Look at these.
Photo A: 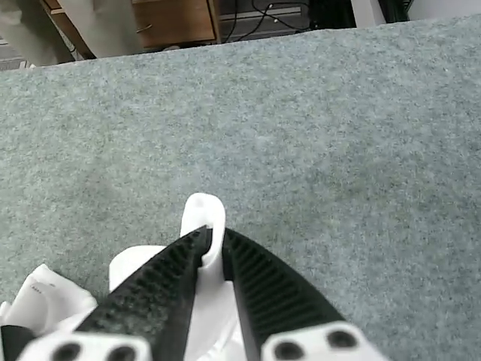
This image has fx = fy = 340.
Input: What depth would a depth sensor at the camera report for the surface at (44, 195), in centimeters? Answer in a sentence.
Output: The depth is 31.1 cm.
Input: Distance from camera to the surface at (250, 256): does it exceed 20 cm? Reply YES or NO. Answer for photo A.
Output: NO
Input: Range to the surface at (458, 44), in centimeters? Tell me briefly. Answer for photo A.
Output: About 28.6 cm from the camera.
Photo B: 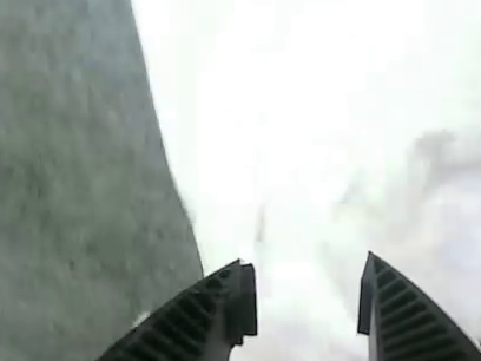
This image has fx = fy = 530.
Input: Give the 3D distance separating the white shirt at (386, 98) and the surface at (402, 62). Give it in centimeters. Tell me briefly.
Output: Looks like 1.3 cm.
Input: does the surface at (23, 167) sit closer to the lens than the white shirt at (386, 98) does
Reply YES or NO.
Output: NO
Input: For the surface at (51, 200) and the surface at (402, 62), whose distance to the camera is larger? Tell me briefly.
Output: Probably the surface at (51, 200).
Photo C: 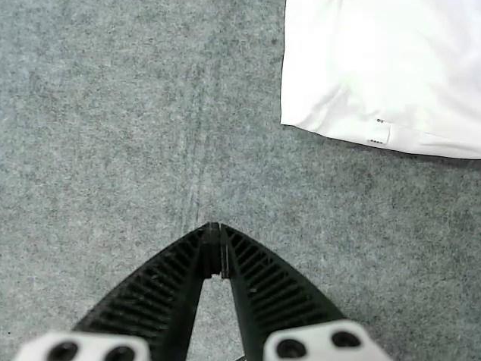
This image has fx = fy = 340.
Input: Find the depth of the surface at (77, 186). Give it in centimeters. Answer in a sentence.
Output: The camera is 26.0 cm from the surface at (77, 186).
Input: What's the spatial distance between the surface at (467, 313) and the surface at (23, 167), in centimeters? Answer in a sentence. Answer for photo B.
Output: It comes to 18.9 cm.
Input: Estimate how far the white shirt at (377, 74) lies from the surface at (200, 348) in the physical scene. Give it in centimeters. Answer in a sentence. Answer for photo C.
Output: The distance is about 23.2 cm.
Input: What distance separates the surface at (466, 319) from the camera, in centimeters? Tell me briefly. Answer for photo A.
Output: Around 23.4 cm.
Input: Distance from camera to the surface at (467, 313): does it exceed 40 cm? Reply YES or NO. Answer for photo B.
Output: NO
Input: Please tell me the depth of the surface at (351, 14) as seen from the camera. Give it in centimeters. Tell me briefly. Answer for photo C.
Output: Close to 24.1 cm.
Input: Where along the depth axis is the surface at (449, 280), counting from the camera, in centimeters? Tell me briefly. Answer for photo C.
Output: Looks like 24.3 cm.
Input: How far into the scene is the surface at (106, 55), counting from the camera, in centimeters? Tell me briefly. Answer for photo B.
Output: 20.2 cm, roughly.
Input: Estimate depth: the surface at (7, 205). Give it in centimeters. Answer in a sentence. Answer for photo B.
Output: I'd estimate 22.7 cm.
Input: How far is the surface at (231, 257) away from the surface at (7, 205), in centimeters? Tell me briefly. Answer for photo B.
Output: approx 9.3 cm
